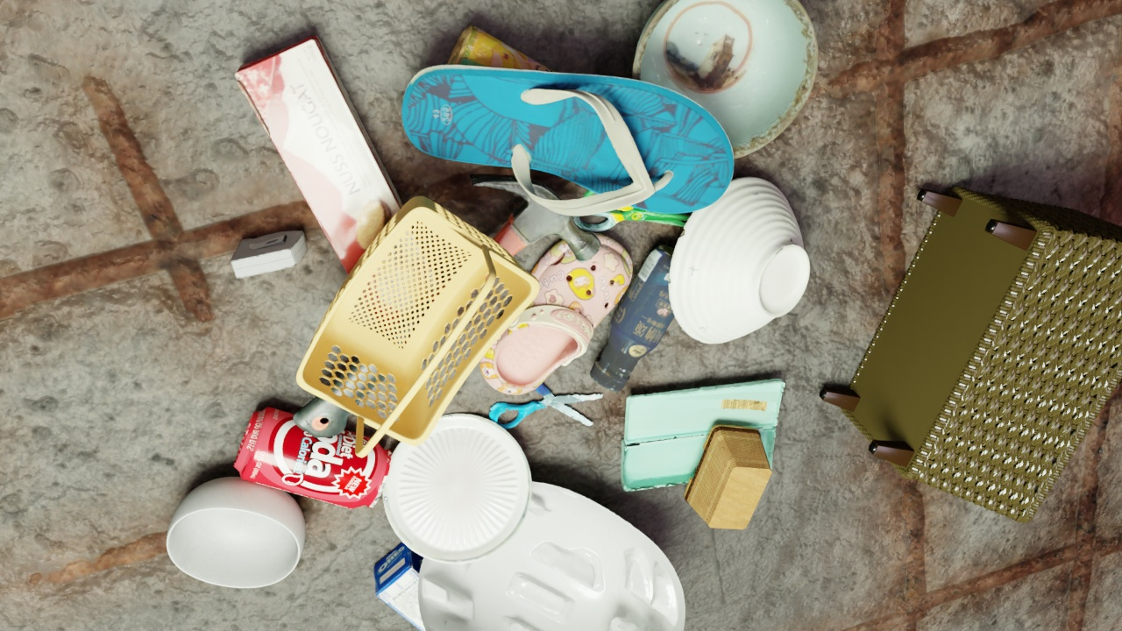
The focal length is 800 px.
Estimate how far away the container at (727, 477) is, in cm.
91.7
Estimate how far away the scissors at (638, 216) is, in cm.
80.9
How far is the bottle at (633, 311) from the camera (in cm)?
84.0
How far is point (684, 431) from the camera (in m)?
0.916
